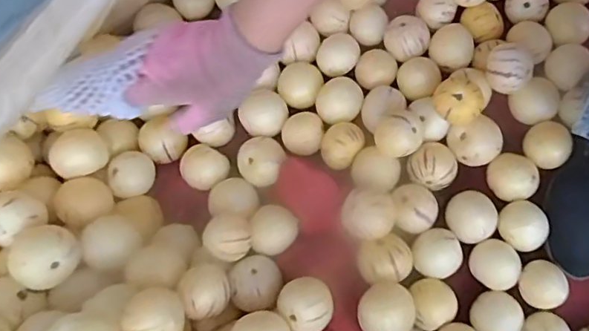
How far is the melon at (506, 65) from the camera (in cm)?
53.8
